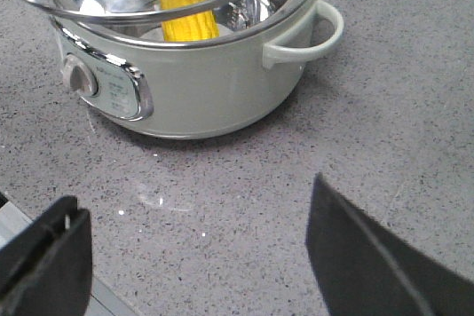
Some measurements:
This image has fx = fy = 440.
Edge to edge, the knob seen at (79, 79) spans 3.6 centimetres.
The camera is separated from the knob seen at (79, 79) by 36.3 centimetres.
